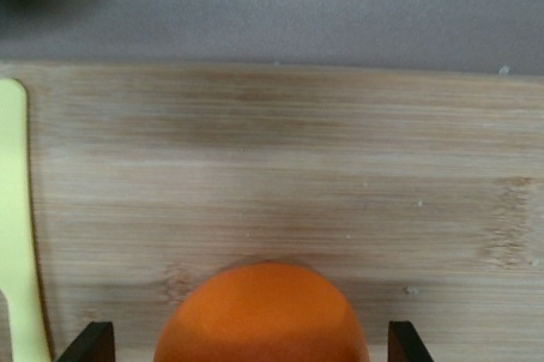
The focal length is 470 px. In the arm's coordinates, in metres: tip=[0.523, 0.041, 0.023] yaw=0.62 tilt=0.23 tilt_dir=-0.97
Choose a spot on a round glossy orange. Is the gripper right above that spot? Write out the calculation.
Round glossy orange: at (260, 355)
Going straight down, the gripper lands at: (255, 305)
Offset right in the picture ~ 0.005 m
Offset up in the picture ~ 0.016 m, after correcting for the viewing angle (in raw pixels, the point is below the landing spot)
Picture right, in the arm's axes = (cos(yaw), sin(yaw)) = (cos(0.62), sin(0.62)) = (0.814, 0.581)
Picture up, in the arm's axes = (-sin(yaw), cos(yaw)) = (-0.581, 0.814)
Move = offset right * picture right + offset up * picture up = 0.005 * (0.814, 0.581) + 0.016 * (-0.581, 0.814) = (-0.005, 0.016) m
New position = tip + move = (0.523, 0.041) + (-0.005, 0.016) = (0.518, 0.057) m
Distance to move = sqrt((-0.005)**2 + 0.016**2) = 0.017 m
Lined up (within 0.02 m)? 0.017 < 0.02, so yes
